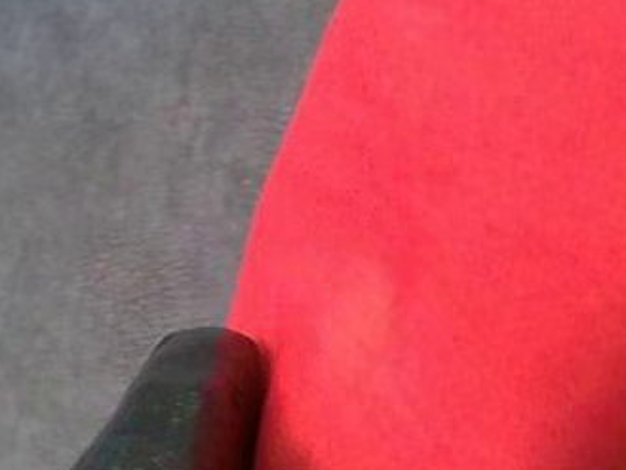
Q: Camera-to-pixel (394,364) range?
A: about 69 mm
Q: what depth is pixel (480,326) at
A: about 62 mm
Q: What's the 3D distance pixel (470,276) to pixel (480,326)?
A: about 4 mm
Q: Are the camera and pixel (444,21) separated by more than 42 mm?
A: yep
Q: How far off is pixel (425,255) from whoever took this picture?
A: about 69 mm
